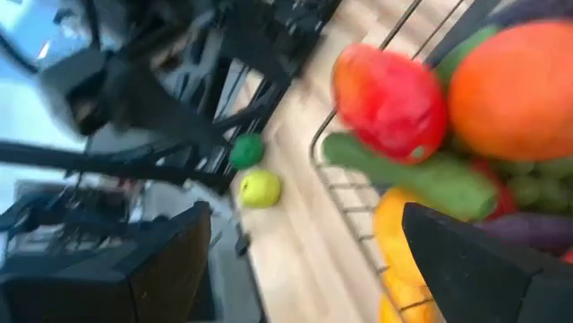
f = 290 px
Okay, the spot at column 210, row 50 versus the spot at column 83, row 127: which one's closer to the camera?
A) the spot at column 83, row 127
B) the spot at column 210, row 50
A
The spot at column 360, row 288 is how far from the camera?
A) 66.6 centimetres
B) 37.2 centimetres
B
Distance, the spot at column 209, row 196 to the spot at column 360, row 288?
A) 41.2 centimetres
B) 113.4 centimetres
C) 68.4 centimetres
A
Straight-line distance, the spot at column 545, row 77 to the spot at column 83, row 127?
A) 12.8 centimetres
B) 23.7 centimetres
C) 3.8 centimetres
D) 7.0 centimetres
B
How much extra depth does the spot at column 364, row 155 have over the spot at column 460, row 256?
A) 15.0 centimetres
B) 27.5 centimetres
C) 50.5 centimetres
A
